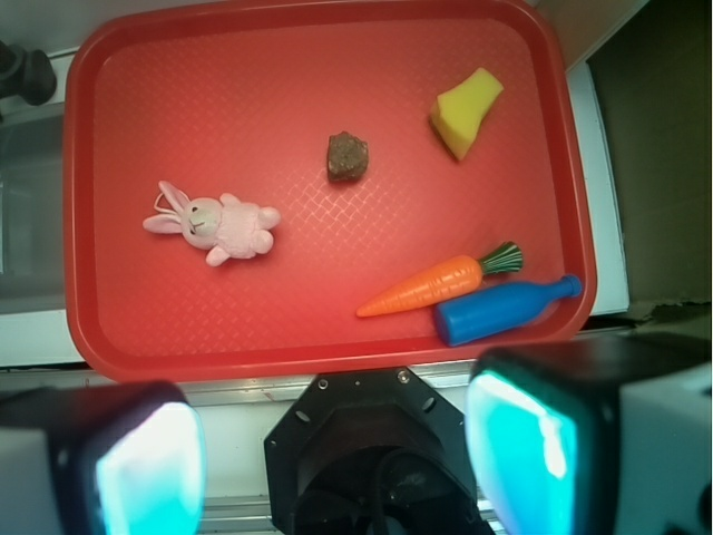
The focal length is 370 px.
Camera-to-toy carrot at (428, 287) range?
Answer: That's 274 millimeters.
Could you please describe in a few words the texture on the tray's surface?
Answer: A fine raised crosshatch pattern
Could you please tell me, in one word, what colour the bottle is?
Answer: Blue
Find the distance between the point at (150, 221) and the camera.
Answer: Estimated at 286 millimeters.
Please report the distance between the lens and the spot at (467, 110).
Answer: Depth: 284 millimeters.
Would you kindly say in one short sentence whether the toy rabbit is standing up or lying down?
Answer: The toy rabbit is lying down.
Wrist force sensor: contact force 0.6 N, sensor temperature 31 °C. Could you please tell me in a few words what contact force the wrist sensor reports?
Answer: It reports 0.6 N.
